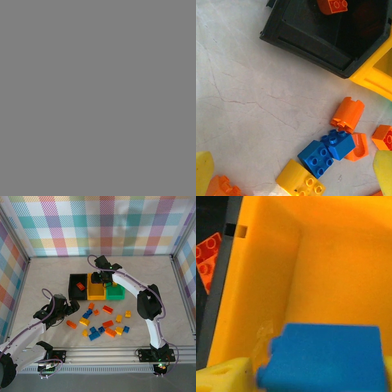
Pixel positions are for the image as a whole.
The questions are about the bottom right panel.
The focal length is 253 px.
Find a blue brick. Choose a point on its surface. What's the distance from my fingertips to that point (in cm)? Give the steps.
Where the fingertips would meet: at (313, 369), depth ≈ 9.3 cm
Blue brick: at (324, 367), depth ≈ 8.0 cm
Forward = object depth - fingertip depth = 8.0 - 9.3 = -1.3 cm
Right of the fingertips ≈ 0.3 cm
Down from the fingertips ≈ -0.6 cm
Total distance = √(forward² + right² + down²) = √((-1.3)² + 0.3² + (-0.6)²) = 1.5 cm
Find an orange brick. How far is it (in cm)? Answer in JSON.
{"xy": [205, 259], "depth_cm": 21.3}
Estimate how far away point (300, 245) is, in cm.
20.5
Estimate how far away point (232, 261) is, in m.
0.137
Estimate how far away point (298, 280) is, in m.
0.206
